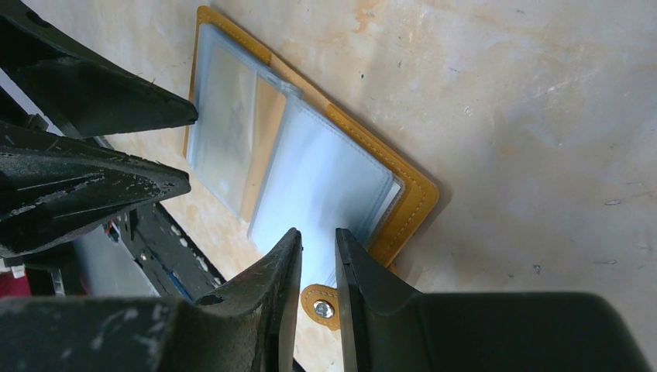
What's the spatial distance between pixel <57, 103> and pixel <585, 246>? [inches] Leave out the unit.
9.4
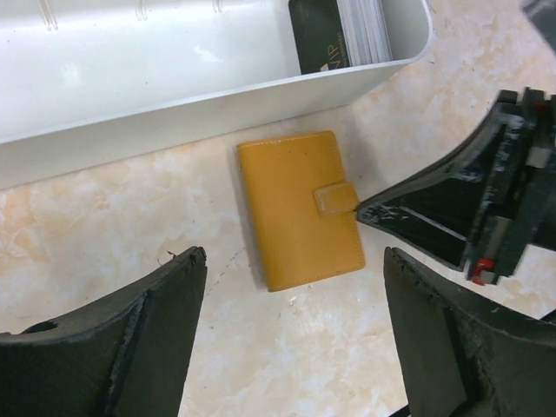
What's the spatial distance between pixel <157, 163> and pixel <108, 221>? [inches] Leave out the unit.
1.9
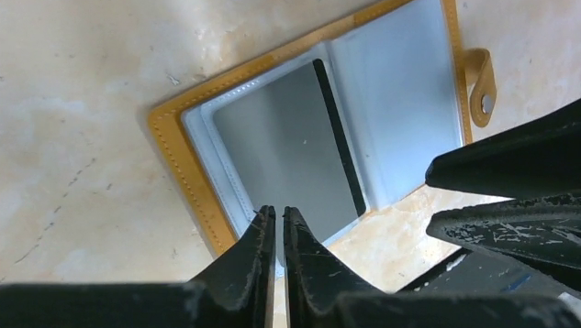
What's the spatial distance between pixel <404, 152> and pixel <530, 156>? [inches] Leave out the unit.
3.1
